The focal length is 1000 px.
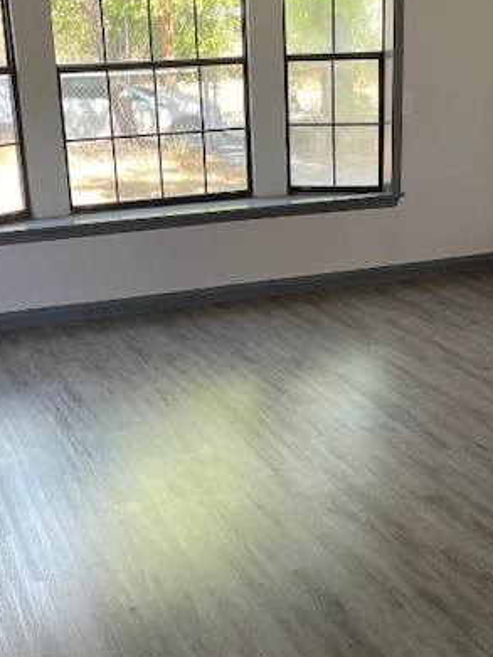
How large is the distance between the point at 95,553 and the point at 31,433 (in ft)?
3.55

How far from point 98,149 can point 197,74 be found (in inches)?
28.2

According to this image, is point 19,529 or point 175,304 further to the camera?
point 175,304

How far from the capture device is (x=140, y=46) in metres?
5.65

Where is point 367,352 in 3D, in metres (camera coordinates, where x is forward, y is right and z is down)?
(5.06, 0.61, 0.12)

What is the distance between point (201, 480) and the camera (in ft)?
12.2

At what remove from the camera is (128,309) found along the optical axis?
5.82 m

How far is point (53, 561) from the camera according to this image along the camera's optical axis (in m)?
3.20

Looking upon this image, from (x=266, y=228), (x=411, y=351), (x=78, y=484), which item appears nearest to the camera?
(x=78, y=484)

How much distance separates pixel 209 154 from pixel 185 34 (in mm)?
691

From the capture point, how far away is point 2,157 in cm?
555

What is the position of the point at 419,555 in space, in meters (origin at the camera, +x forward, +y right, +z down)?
(3.16, 0.55, 0.72)

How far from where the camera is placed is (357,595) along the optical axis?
2949mm

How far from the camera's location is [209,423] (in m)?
4.23

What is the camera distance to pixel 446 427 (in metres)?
4.13

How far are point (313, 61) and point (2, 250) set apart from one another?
7.04 feet

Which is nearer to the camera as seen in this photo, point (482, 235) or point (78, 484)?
point (78, 484)

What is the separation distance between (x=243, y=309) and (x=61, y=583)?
9.79ft

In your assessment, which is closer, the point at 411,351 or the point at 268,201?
the point at 411,351

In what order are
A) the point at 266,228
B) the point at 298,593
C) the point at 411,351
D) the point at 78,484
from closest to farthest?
1. the point at 298,593
2. the point at 78,484
3. the point at 411,351
4. the point at 266,228

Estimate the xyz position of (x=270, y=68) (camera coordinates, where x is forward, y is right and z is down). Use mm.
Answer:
(5872, 138, -1512)

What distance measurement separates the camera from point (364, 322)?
5.56 meters

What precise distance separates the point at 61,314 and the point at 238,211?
3.89 feet
